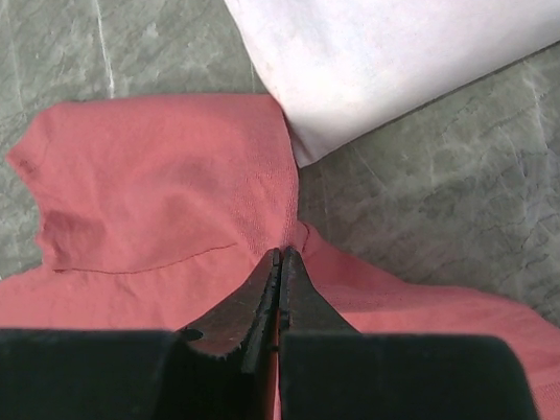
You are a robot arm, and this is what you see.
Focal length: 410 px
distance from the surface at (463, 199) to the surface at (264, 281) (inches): 4.8
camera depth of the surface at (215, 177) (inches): 8.0
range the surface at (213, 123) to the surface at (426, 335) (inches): 7.2
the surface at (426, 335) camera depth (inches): 1.3
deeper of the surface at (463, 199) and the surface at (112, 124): surface at (112, 124)
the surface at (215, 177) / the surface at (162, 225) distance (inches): 1.9
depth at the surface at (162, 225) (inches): 9.0
